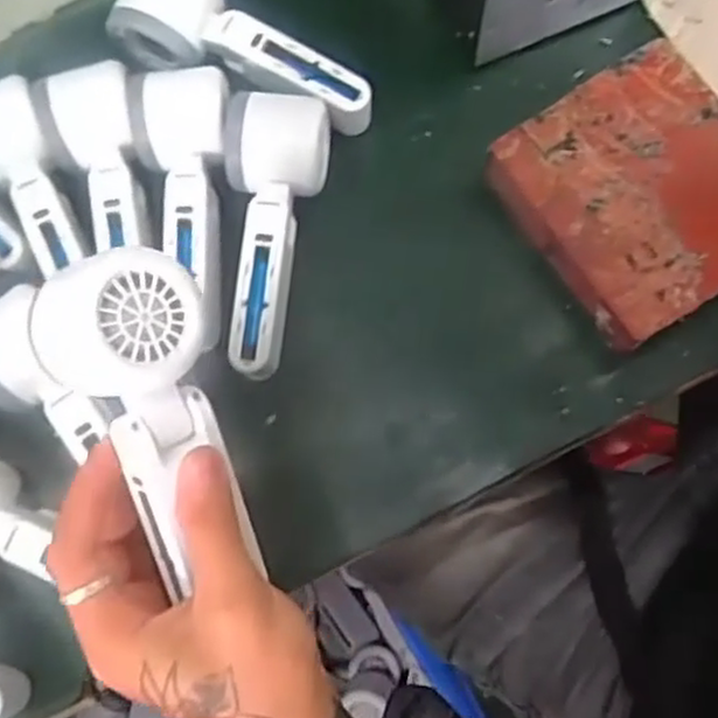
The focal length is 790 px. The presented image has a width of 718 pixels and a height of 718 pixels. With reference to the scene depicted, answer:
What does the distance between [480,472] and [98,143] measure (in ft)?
0.949

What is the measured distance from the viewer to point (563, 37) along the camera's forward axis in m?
0.505

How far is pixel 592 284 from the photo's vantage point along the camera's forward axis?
17.20 inches

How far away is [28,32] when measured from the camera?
50.9 cm

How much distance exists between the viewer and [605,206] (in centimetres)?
43.9

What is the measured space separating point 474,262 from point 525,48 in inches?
5.62

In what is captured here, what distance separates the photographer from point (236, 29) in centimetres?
46.8

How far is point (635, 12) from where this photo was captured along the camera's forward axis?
50.6 cm

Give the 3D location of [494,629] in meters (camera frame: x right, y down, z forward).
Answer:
(0.097, 0.192, 0.566)

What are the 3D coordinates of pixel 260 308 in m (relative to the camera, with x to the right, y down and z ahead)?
(-0.054, -0.028, 0.440)

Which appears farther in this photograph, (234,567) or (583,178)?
(583,178)

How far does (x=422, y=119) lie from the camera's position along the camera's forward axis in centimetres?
50.3

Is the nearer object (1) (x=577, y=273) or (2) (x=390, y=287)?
(1) (x=577, y=273)

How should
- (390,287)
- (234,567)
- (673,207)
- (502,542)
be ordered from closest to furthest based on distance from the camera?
(234,567) < (673,207) < (390,287) < (502,542)

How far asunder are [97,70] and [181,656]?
335mm

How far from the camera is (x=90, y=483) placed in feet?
1.076

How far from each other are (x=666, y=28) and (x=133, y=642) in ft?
1.554

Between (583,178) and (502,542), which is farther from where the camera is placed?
(502,542)

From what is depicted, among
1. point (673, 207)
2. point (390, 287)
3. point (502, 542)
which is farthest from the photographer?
point (502, 542)

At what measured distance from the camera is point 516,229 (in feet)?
1.625

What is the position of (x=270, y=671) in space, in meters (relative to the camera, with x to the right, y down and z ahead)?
(-0.034, 0.122, 0.314)

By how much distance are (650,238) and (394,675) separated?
1.941ft

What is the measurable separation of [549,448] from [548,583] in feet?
0.528
